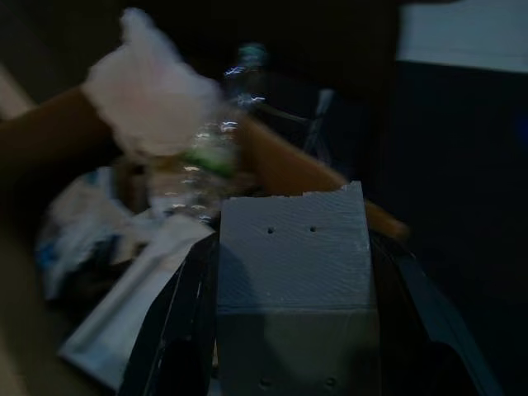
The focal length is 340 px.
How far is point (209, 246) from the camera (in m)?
0.10
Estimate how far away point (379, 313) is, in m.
0.09
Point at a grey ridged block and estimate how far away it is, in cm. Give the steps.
Location: (298, 313)
Endpoints: (219, 290), (373, 288)
Apparent size = sqrt((373 - 219)^2 + (290 - 288)^2) = 154 px
Actual size: about 4.1 cm
Depth = focal length * actual size / apparent size = 340 * 4.1 / 154 = 9.1 cm
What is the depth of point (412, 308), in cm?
7.1
